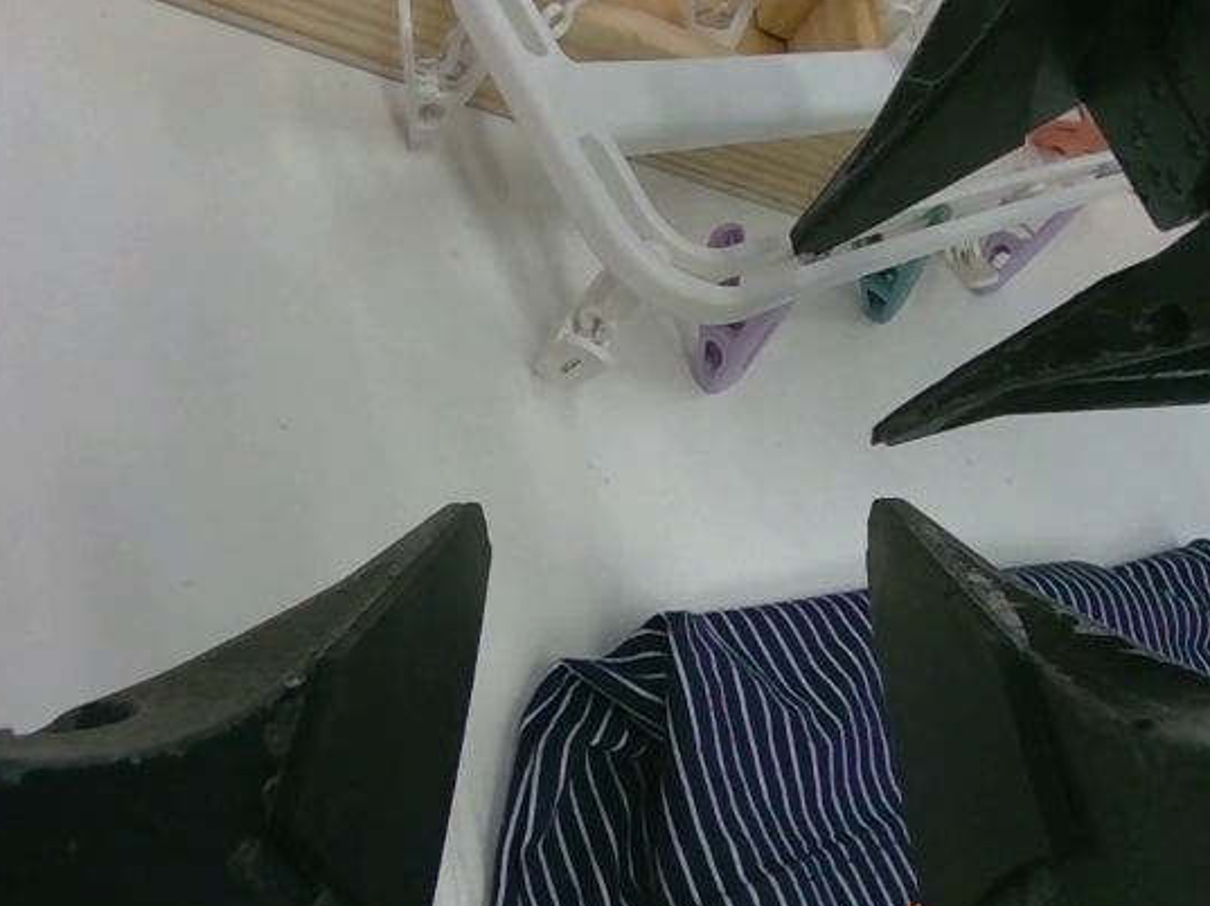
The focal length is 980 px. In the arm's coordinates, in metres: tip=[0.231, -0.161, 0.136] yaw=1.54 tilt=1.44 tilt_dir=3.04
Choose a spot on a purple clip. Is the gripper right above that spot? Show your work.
Purple clip: at (724, 352)
Spot straight below the gripper: (441, 706)
Gap right in the image ≈ 0.074 m
Gap up in the image ≈ 0.118 m
Image right, in the arm's axes = (cos(yaw), sin(yaw)) = (cos(1.54), sin(1.54)) = (0.031, 1.000)
Image up, in the arm's axes = (-sin(yaw), cos(yaw)) = (-1.000, 0.031)
Move = gap right × image right + gap up × image up = 0.074 × (0.031, 1.000) + 0.118 × (-1.000, 0.031) = (-0.116, 0.078) m
Target = tip + move = (0.231, -0.161) + (-0.116, 0.078) = (0.115, -0.083) m
Distance to move = √((-0.116)² + 0.078²) = 0.140 m
Lined up (within 0.02 m)? 0.140 ≥ 0.02, so no
